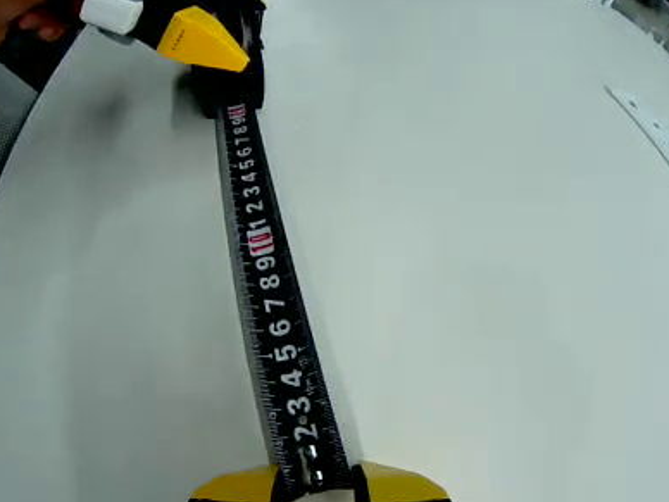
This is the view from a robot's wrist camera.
Can the hand, opened 5.8 cm, get around the black tape measure?
[A] No
[B] Yes
-> B
What's the camera depth reading for the black tape measure?
[A] 49.3 cm
[B] 6.5 cm
[C] 25.1 cm
[D] 12.8 cm
-> D
